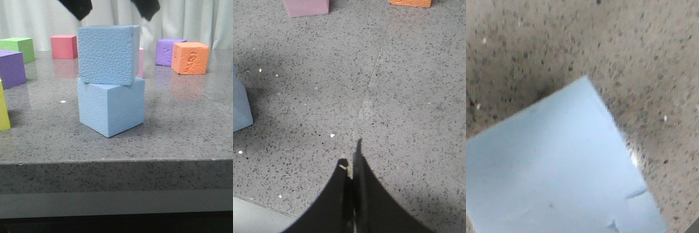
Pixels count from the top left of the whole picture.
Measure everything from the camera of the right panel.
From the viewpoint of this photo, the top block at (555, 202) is 140 millimeters away.
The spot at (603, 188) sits 142 millimeters from the camera.
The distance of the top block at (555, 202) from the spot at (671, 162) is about 140 millimeters.
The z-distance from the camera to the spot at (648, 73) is 265 millimeters.
